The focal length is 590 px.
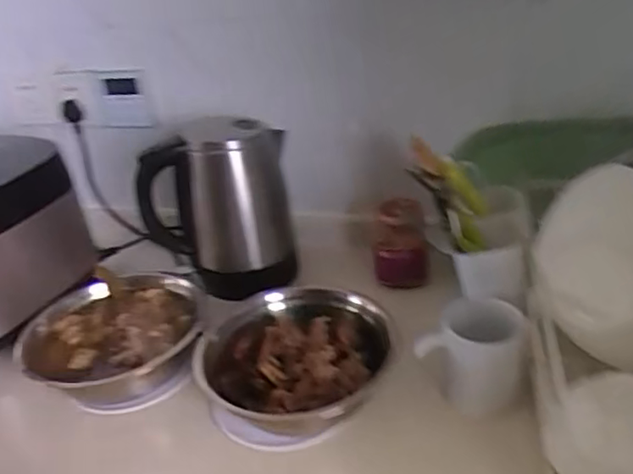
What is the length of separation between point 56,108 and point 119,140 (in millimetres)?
104

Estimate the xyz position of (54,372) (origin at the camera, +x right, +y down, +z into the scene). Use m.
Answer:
(-0.280, 0.146, 0.639)

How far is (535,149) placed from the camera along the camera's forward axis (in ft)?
2.655

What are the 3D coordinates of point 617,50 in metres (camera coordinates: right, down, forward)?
(0.412, -0.256, 0.797)

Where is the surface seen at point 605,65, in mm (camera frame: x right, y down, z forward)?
(404, -240, 814)

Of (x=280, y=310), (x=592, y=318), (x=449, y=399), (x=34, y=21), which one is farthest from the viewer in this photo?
(x=34, y=21)

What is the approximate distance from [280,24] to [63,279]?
0.498 metres

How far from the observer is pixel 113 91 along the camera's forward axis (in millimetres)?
856

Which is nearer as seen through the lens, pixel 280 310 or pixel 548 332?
pixel 548 332

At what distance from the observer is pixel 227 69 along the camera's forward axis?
2.927 feet

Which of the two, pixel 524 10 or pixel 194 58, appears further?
pixel 194 58

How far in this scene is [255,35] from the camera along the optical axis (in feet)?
2.585

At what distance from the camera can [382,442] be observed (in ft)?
1.895

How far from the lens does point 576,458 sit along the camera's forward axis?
47.0 centimetres

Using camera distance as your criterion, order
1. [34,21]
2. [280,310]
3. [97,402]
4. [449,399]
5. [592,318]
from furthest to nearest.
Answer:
[34,21] > [280,310] > [97,402] > [449,399] > [592,318]

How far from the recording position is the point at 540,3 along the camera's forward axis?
68.3cm

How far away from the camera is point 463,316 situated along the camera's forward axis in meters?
0.603

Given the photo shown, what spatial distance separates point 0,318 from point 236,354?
457 mm

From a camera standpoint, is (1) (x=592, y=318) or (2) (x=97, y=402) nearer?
(1) (x=592, y=318)

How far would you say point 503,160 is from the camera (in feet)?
2.680

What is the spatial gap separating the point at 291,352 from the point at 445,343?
0.170 m

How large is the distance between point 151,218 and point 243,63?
26.2cm

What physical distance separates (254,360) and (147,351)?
4.83 inches
